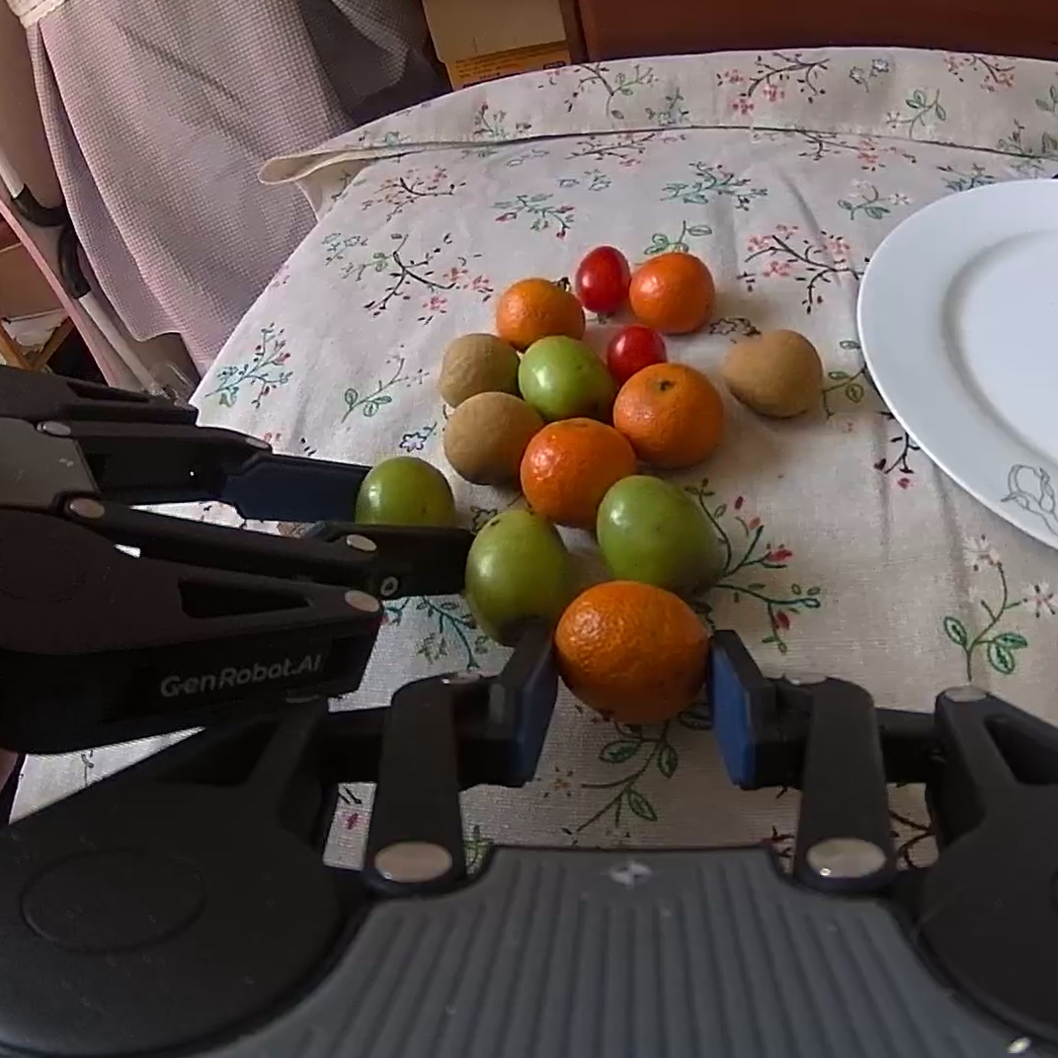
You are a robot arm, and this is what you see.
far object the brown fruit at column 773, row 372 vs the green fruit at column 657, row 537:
The brown fruit
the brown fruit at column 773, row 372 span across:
0.03m
